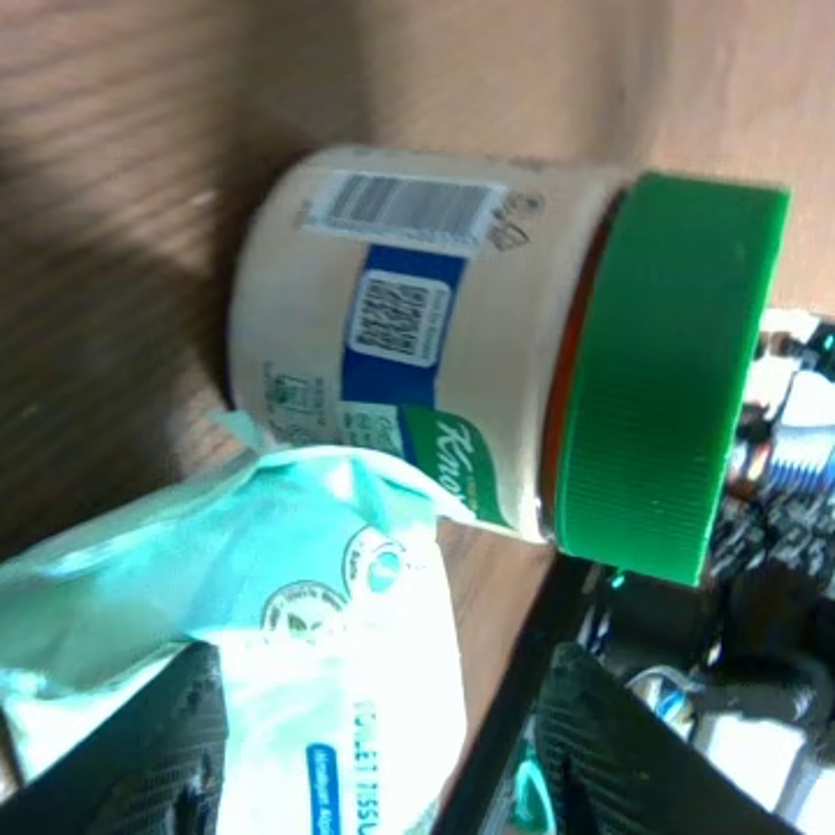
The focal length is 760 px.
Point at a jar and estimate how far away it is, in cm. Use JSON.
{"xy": [497, 309], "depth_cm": 10.5}
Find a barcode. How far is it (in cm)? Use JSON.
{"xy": [434, 212], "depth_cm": 11.4}
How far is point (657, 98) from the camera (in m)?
0.44
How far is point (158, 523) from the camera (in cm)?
9.5
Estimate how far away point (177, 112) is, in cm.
11.2
